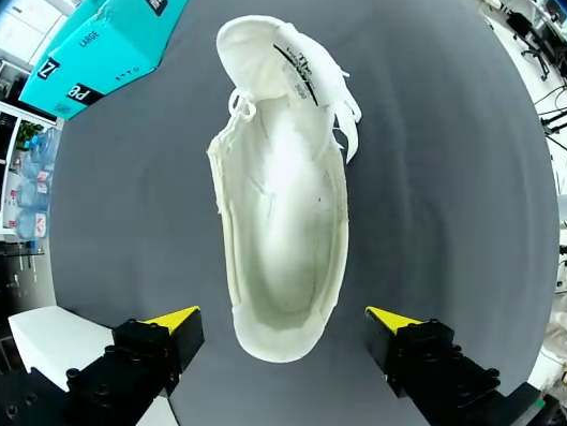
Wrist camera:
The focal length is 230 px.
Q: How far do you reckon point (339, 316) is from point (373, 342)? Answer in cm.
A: 12.7 centimetres.
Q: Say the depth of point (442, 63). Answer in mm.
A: 208 millimetres.
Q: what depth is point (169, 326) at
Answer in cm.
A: 7.5 centimetres.
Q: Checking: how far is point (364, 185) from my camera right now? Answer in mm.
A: 209 millimetres.
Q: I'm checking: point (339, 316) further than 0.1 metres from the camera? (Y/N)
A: Y.
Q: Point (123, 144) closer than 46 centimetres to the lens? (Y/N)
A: Y.
